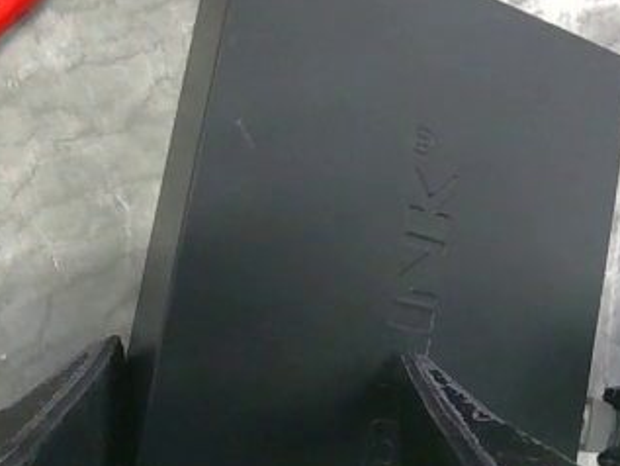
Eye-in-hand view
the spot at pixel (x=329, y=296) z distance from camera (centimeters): 14.5
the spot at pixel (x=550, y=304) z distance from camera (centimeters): 16.7
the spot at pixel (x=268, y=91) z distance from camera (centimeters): 14.3
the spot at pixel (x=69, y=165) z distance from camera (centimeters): 15.2
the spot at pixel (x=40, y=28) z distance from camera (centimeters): 15.2
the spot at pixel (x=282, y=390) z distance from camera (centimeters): 13.9
